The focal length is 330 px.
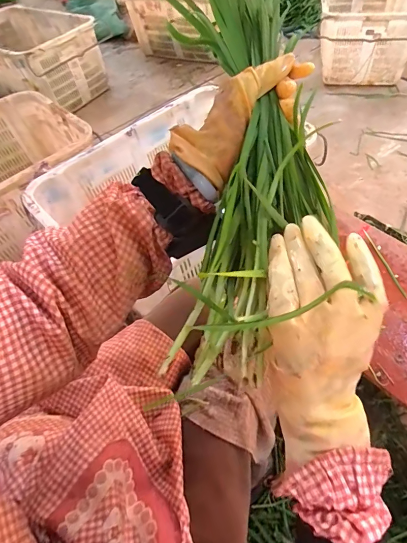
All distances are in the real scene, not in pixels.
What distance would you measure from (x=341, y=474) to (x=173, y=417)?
0.876ft

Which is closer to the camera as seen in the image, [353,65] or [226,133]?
[226,133]

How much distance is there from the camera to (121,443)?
0.42 m

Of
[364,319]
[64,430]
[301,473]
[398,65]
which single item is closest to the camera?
[364,319]

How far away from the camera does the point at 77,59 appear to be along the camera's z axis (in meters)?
1.69

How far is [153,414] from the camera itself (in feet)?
1.60

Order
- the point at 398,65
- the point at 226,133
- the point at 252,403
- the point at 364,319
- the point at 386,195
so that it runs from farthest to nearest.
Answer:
the point at 398,65 → the point at 386,195 → the point at 252,403 → the point at 226,133 → the point at 364,319

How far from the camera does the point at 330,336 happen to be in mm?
222

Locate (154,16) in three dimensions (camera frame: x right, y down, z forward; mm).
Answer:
(-299, -1570, 1891)

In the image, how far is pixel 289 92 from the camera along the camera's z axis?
0.28 metres

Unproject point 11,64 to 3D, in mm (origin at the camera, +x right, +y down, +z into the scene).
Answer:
(-941, -1035, 1646)

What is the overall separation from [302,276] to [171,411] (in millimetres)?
314

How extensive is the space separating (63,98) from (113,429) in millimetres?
1868

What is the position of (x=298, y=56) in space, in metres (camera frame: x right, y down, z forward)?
(0.607, -1.373, 1.891)

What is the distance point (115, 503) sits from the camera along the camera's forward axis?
37.2cm

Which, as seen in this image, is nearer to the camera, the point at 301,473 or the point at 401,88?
the point at 301,473

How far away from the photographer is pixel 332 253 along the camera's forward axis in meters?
0.23

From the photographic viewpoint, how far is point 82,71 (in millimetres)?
1767

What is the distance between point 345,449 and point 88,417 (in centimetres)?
28.4

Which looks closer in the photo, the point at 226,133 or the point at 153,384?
the point at 226,133

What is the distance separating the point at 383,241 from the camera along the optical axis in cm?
65.4

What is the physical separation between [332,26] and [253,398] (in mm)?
1738

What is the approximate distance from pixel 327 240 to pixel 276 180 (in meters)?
0.07
